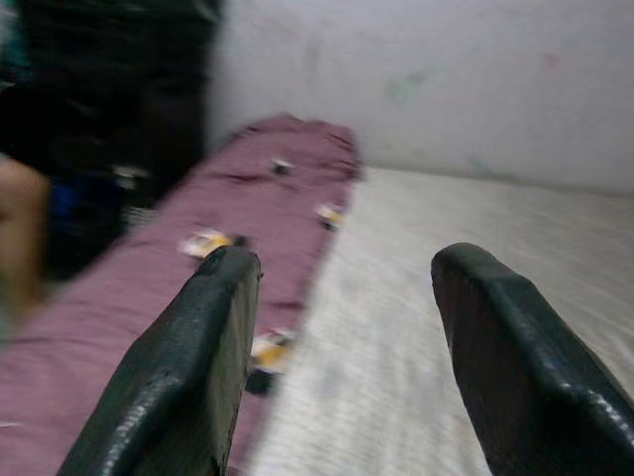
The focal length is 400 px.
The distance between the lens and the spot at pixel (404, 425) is 52.6 centimeters.
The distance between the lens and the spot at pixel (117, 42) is 100.7 centimeters.
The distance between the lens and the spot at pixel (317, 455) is 48.6 centimeters.
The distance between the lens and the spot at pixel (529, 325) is 6.4 centimeters.
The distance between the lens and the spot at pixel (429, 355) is 63.8 centimeters.
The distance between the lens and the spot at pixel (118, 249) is 86.0 centimeters.
